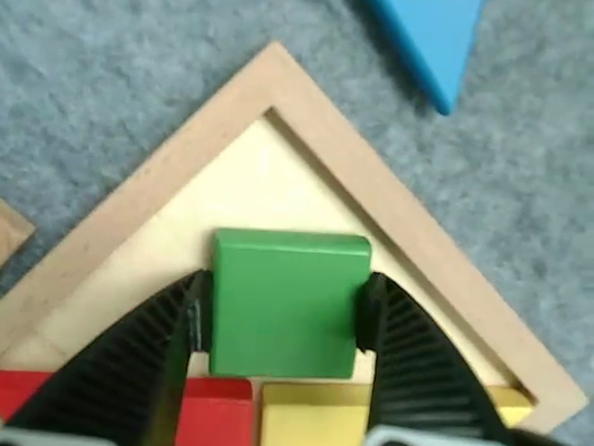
Jaw opening for the green square at (292, 260), in centimetres? Digits only. -> 3.3
Let me check the distance from the light blue triangle at (438, 8) to the green square at (292, 260). Answer in centimetres. Digits only. -> 5.9
